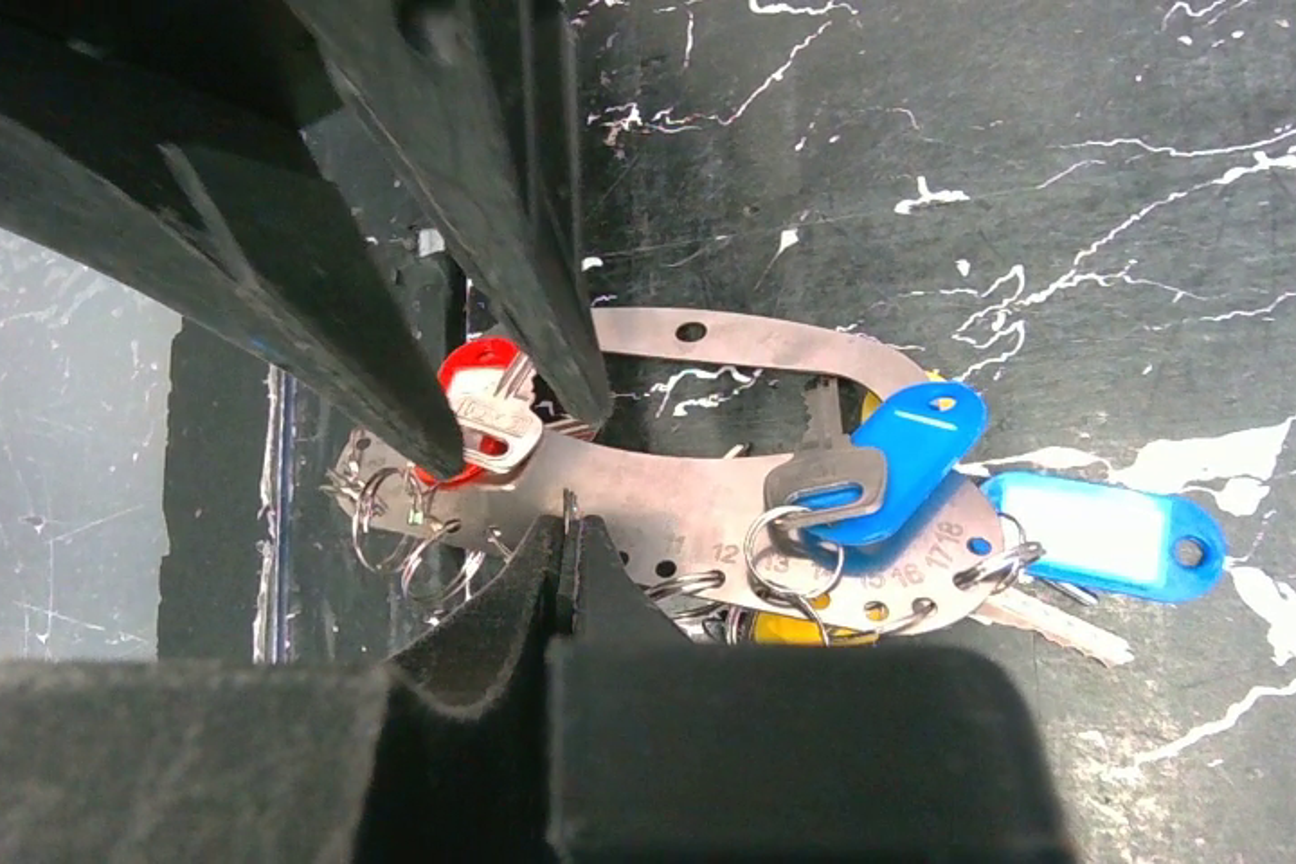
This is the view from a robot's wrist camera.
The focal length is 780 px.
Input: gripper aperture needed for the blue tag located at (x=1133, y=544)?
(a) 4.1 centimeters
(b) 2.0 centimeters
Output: (b) 2.0 centimeters
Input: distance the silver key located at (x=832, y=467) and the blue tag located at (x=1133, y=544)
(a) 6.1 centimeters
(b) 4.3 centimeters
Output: (a) 6.1 centimeters
